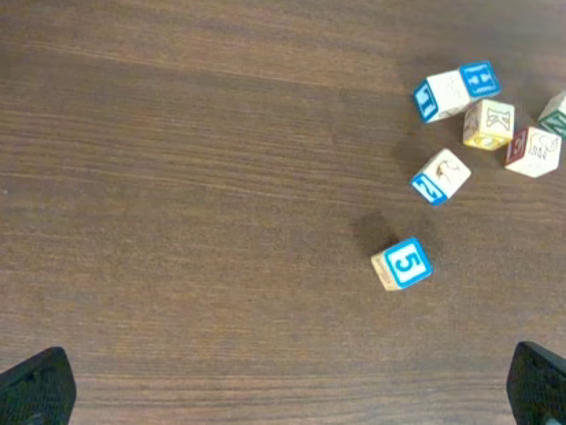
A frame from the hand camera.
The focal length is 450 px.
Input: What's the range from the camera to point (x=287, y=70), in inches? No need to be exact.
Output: 15 inches
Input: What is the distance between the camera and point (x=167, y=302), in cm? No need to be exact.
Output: 34 centimeters
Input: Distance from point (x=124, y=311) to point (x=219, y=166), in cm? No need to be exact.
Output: 13 centimeters
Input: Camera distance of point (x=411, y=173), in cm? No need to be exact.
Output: 38 centimeters
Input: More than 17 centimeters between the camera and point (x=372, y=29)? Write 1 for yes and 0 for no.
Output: 1
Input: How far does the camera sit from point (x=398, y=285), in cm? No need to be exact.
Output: 33 centimeters
